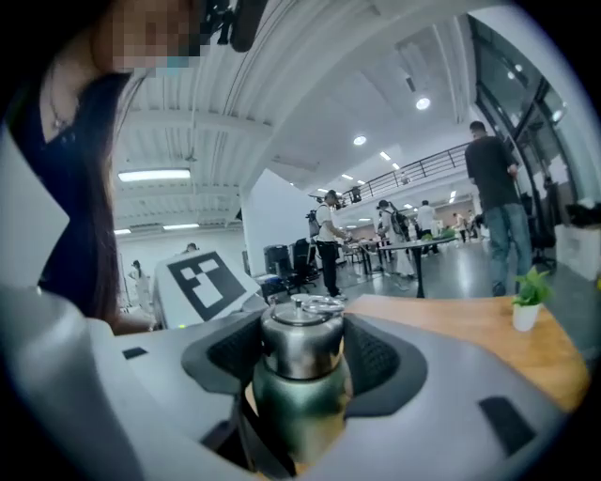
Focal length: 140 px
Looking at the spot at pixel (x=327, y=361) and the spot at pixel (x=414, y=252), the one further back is the spot at pixel (x=414, y=252).
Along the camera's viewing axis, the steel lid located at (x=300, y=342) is 0.2 feet out.
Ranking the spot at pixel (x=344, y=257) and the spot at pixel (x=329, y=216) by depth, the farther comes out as the spot at pixel (x=344, y=257).
